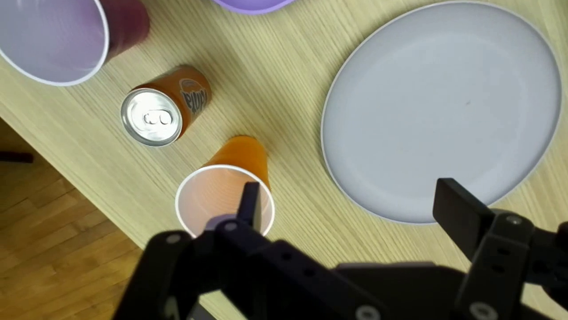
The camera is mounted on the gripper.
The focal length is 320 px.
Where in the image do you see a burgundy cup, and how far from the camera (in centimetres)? (x=128, y=26), 28.8 cm
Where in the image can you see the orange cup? (x=246, y=153)
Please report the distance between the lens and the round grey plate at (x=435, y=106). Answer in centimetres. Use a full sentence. The depth of the round grey plate at (x=435, y=106) is 37.0 cm.
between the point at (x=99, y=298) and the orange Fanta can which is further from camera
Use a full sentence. Of the two, the point at (x=99, y=298) and the orange Fanta can, the farther is the point at (x=99, y=298).
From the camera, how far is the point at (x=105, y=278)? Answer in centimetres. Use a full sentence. From the lens, the point at (x=105, y=278) is about 147.6 cm away.
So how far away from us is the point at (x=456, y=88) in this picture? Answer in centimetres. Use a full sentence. Along the camera's viewing axis, the point at (x=456, y=88) is 36.1 cm out.
